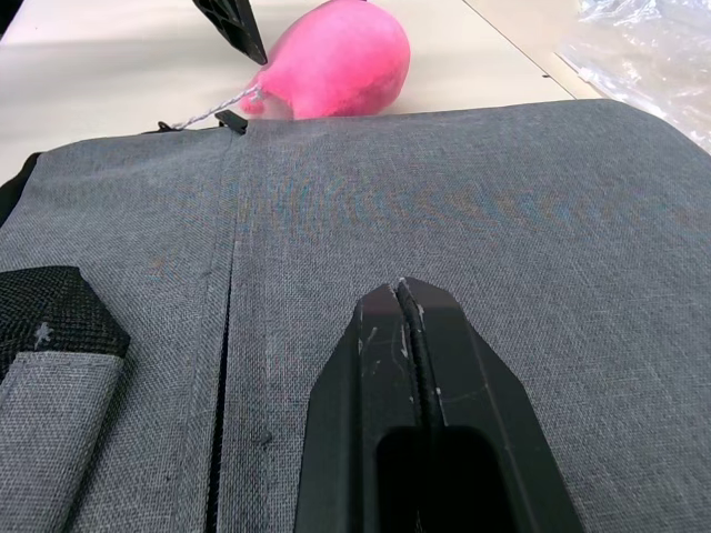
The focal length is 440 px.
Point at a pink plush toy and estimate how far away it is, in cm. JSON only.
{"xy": [339, 63], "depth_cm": 19.8}
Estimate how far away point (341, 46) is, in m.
0.199
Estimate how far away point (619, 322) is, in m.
0.104
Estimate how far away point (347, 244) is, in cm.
12.1
